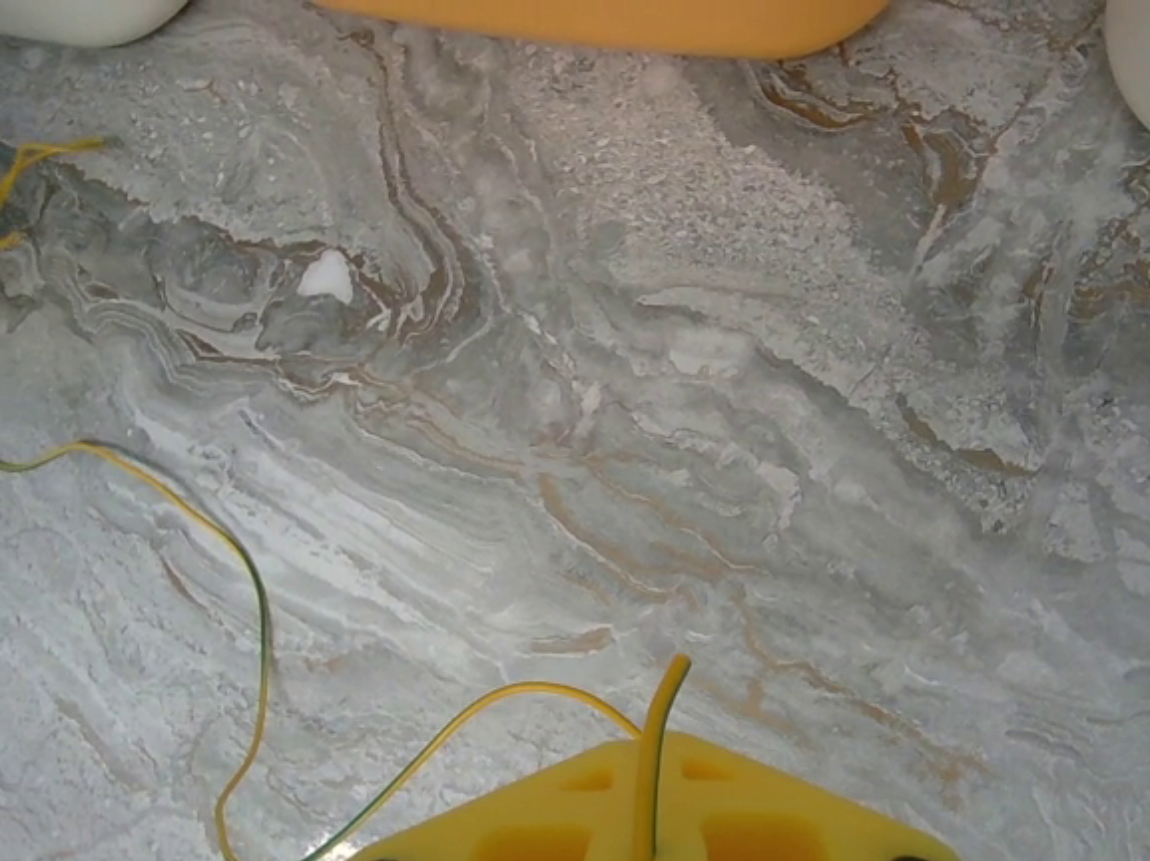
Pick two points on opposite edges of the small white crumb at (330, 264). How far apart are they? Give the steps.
Actual span ≈ 1.7 cm
Edge pixels: (325, 294), (334, 247)
Span in pixels = √((334 - 325)² + (294 - 247)²) = 48 px
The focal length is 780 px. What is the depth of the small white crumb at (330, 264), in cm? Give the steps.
Distance = focal length × actual span / span in pixels = 780 × 1.7 / 48 = 27.6 cm
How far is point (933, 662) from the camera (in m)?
0.20
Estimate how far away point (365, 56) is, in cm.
27.3
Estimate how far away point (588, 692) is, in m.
0.22
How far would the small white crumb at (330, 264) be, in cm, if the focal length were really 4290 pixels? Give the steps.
Distance = focal length × actual span / span in pixels = 4290 × 1.7 / 48 = 151.9 cm
